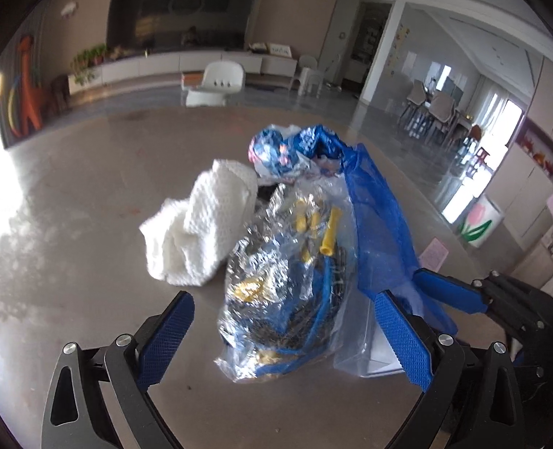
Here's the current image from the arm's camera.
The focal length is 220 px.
For the white paper towel at (205, 230) versus the blue foil wrapper at (278, 150), closer to the camera is the white paper towel.
The spot at pixel (309, 83) is at a depth of 240.1 cm.
The distance from the camera to the spot at pixel (231, 219) comes out to 14.2 cm.
The Euclidean distance from the white paper towel at (205, 230) to the spot at pixel (388, 382) measures 18.4 cm.
The camera is separated from the spot at pixel (388, 382) by 13.0 cm.
Of the spot at pixel (400, 111) and the spot at pixel (268, 106), the one with the larger depth is the spot at pixel (400, 111).
The distance from the camera to the spot at pixel (433, 101) is 254.7 cm.
The camera sees the spot at pixel (133, 167) at a depth of 25.5 cm.
